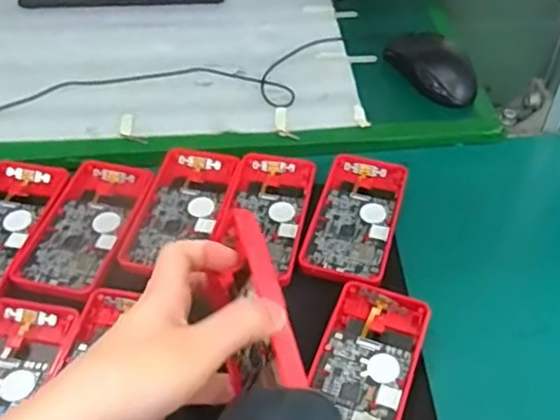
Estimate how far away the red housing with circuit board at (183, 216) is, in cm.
48.1
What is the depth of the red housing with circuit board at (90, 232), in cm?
46.9
